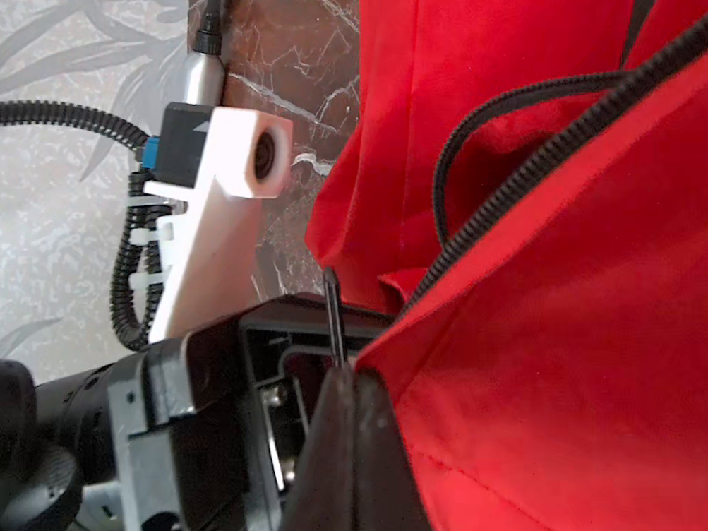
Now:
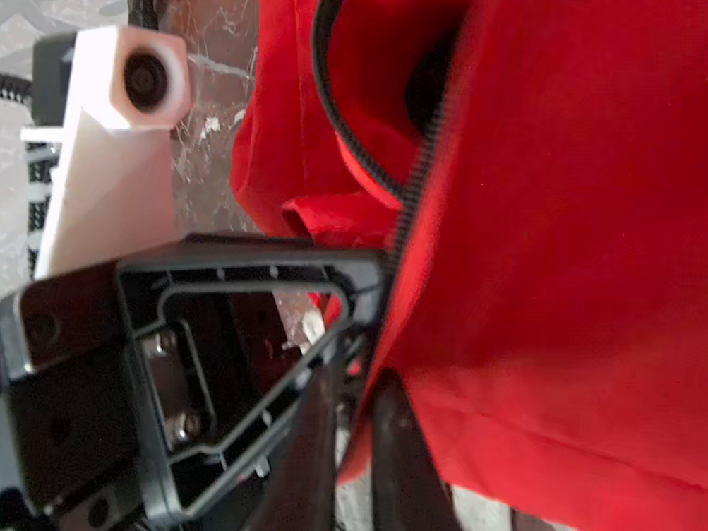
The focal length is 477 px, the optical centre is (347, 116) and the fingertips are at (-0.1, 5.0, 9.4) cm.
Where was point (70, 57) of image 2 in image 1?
[204, 129]
